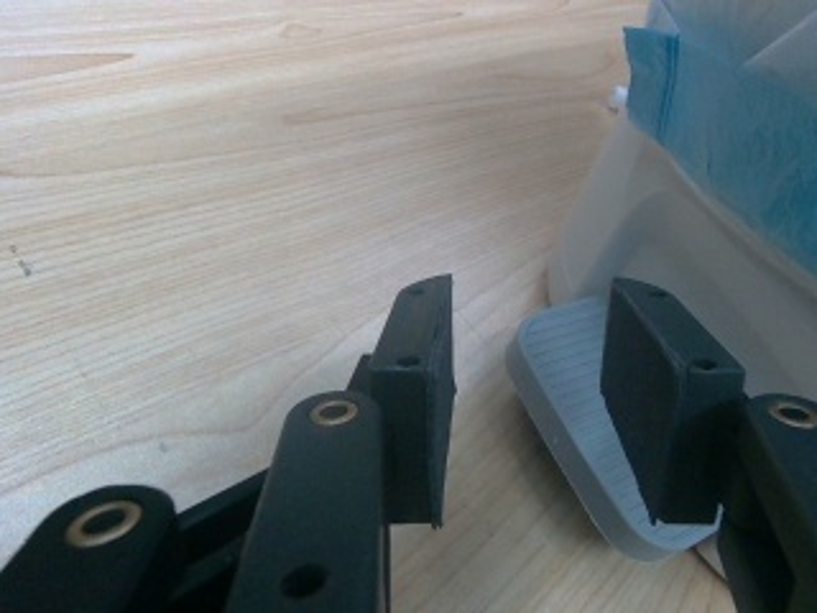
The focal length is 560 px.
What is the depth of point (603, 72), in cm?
32.1
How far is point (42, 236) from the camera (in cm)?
15.5
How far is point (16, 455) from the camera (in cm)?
12.1
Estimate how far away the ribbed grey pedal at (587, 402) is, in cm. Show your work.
Physical size ≈ 6.4 cm
Endpoints: (545, 313), (662, 557)
Size in the image = √((662 - 545)² + (557 - 313)²) = 271 px
Depth = focal length · physical size / size in the image = 560 · 6.4 / 271 = 13.2 cm
